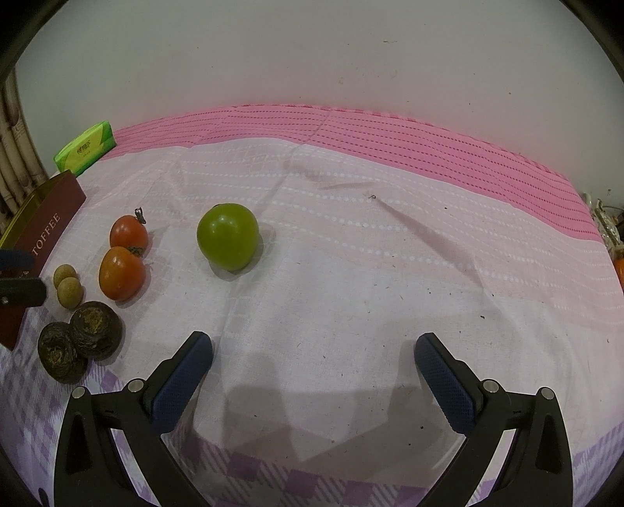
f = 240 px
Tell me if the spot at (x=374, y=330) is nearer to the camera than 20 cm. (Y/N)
Y.

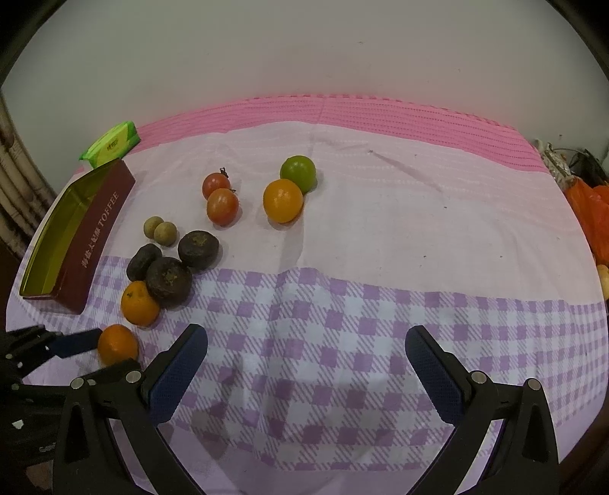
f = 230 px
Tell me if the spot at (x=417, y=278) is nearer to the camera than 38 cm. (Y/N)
Y.

